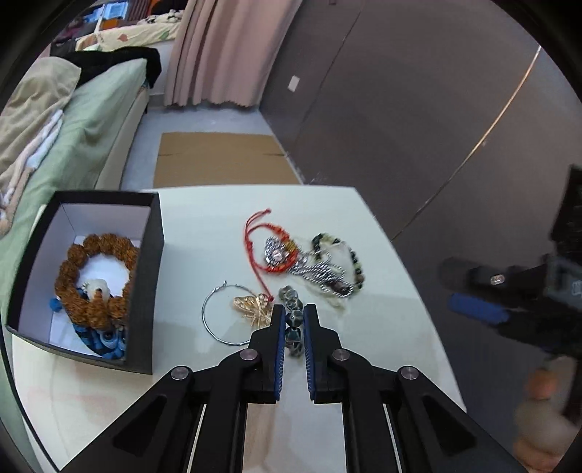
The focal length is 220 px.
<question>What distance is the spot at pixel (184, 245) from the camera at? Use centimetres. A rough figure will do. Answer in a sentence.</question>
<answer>The z-distance from the camera to the spot at pixel (184, 245) is 18 centimetres.</answer>
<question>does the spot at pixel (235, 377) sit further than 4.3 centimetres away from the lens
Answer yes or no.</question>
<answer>Yes</answer>
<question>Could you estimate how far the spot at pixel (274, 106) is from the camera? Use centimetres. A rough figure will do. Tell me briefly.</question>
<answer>The depth of the spot at pixel (274, 106) is 122 centimetres.</answer>
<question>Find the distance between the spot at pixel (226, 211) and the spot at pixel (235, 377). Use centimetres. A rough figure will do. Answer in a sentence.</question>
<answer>A string stretched from the spot at pixel (226, 211) to the spot at pixel (235, 377) would measure 18 centimetres.</answer>
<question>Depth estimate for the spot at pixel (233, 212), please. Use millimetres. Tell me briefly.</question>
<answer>The spot at pixel (233, 212) sits 220 millimetres from the camera.</answer>
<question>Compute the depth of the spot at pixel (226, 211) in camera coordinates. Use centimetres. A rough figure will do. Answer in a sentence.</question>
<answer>The spot at pixel (226, 211) has a depth from the camera of 22 centimetres.</answer>
